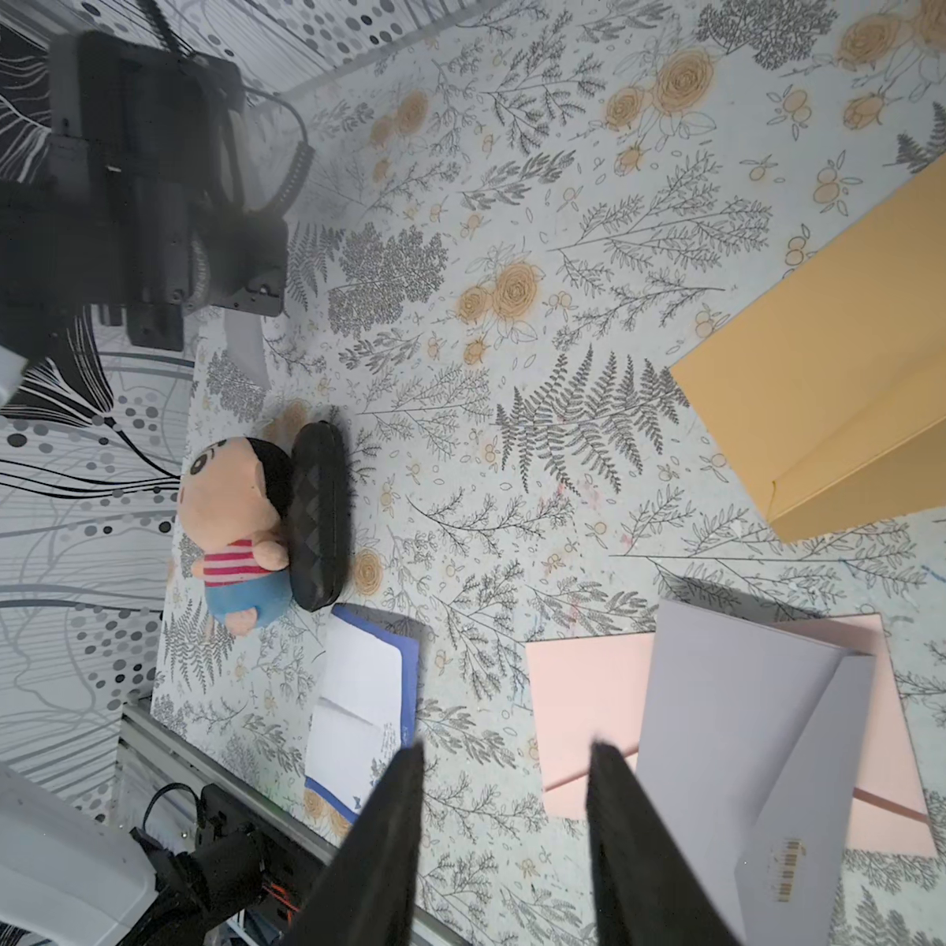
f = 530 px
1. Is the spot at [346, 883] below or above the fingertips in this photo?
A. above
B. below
B
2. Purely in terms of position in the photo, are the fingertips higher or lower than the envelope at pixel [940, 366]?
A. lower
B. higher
A
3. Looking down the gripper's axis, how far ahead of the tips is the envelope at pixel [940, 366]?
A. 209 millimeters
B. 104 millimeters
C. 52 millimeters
A
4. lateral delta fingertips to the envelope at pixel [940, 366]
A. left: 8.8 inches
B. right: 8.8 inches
B
